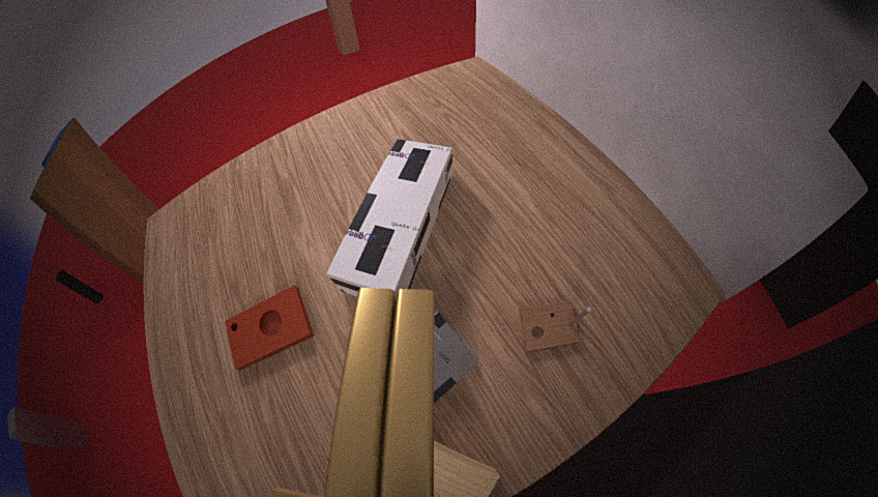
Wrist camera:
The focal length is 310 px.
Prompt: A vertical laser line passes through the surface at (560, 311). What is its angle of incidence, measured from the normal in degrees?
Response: 0°.

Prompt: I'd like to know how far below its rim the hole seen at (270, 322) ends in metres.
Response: 0.009 m.

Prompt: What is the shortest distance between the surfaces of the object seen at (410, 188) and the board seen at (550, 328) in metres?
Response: 0.141 m.

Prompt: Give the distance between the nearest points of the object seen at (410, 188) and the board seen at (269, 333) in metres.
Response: 0.058 m.

